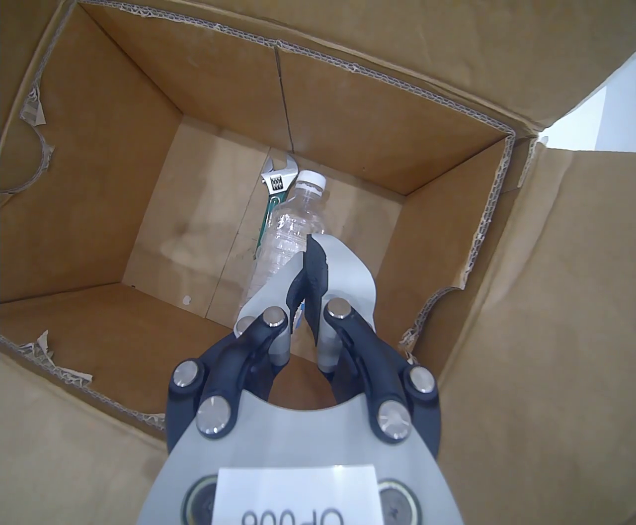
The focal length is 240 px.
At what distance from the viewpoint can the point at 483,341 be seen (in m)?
0.117

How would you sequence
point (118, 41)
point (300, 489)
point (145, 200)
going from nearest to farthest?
point (300, 489), point (118, 41), point (145, 200)

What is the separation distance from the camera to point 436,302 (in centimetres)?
15.0

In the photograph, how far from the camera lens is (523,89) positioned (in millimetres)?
105

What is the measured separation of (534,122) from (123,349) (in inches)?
12.00

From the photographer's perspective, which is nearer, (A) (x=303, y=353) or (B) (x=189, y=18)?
(B) (x=189, y=18)

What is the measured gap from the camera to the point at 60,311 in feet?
0.604

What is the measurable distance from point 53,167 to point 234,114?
0.510 feet

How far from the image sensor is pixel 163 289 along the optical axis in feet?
0.939

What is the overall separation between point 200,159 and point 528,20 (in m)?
0.301

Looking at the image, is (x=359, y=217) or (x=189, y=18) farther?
(x=359, y=217)

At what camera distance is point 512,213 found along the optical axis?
12.0 cm

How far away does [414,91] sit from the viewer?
5.07 inches

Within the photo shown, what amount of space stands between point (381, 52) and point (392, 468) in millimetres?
178

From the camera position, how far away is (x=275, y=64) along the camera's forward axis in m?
0.149

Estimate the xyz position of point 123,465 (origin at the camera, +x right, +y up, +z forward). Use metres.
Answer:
(-0.098, -0.111, 0.117)

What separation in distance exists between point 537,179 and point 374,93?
4.02 inches

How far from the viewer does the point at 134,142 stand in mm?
235

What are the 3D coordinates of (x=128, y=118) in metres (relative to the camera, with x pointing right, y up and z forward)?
(-0.170, 0.130, 0.217)

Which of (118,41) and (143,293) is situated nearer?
(118,41)

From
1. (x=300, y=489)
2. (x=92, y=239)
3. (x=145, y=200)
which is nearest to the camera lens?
(x=300, y=489)

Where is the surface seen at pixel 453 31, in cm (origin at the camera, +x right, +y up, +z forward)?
(6.5, 10.1, 9.7)

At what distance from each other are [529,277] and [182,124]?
36.0cm
